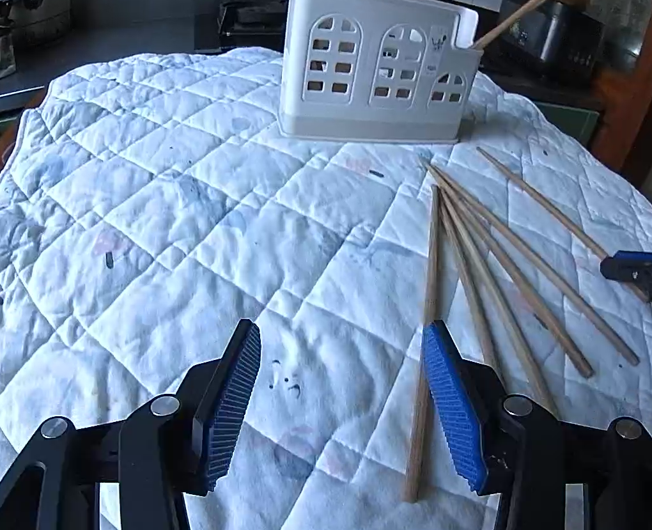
Q: Quick sanity check: the spot at pixel [365, 85] more than 500 mm out from the camera? (Y/N)
A: N
Q: What's the range from the camera to the spot at pixel [385, 305] (mm)?
A: 222
Q: How far is the spot at pixel [647, 89] from where the picture was taken (mm)?
A: 758
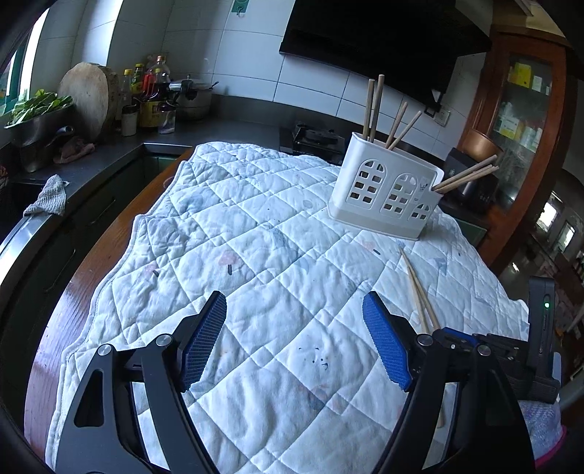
Q: Quick sanity check: the spot at pixel [272, 315] more than 160 mm out from the camera? (Y/N)
A: Y
Q: What's the range from the camera to the spot at pixel [391, 161] (mm)?
A: 304
Q: How far is the spot at pixel [214, 393] from where the picture was taken (mm)?
A: 133
